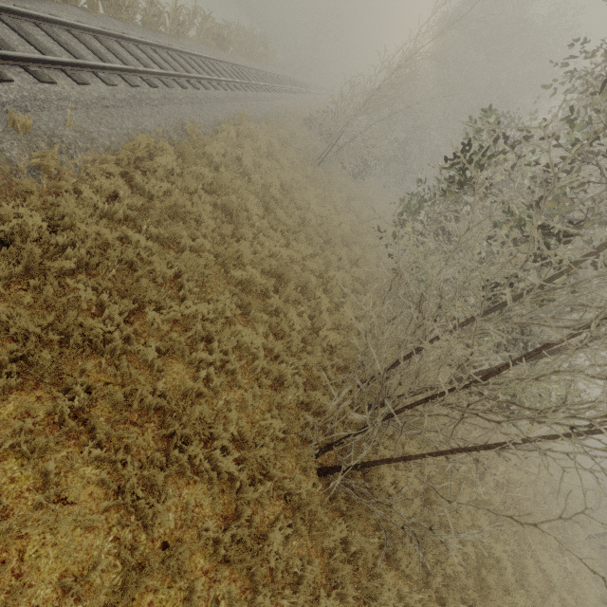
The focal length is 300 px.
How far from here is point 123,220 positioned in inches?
258

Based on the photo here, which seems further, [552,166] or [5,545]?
[552,166]

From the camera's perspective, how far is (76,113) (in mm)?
6793

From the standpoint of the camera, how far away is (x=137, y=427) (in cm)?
441

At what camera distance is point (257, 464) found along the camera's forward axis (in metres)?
5.21

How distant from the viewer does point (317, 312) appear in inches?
348

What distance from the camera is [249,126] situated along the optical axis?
14133 mm

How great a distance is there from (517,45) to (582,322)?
29.6 metres

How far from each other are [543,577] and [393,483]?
6.16 metres

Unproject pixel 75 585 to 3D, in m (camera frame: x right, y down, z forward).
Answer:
(-2.30, 2.85, 3.06)

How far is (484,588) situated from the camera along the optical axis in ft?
20.9

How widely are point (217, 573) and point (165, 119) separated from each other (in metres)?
11.1

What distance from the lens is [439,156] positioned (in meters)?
25.5

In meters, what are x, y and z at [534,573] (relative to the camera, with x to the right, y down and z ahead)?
(5.83, 6.81, 7.66)

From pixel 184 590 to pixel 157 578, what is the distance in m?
0.37

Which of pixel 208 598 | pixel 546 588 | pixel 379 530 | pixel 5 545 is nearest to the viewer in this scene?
pixel 5 545

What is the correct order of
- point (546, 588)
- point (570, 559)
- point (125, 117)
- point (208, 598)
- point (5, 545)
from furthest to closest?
point (570, 559), point (546, 588), point (125, 117), point (208, 598), point (5, 545)

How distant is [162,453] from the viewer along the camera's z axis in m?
4.42

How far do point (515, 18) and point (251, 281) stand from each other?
28.8 m

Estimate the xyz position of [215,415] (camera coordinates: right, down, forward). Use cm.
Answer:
(-153, 196, 529)

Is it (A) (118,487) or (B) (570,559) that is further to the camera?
(B) (570,559)

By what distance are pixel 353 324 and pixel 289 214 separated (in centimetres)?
494
